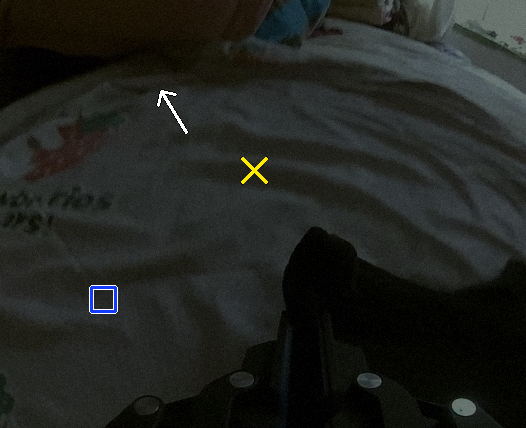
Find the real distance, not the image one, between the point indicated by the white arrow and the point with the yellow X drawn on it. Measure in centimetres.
18.0 cm
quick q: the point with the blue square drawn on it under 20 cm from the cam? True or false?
True
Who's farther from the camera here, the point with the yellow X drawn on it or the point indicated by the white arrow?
The point indicated by the white arrow
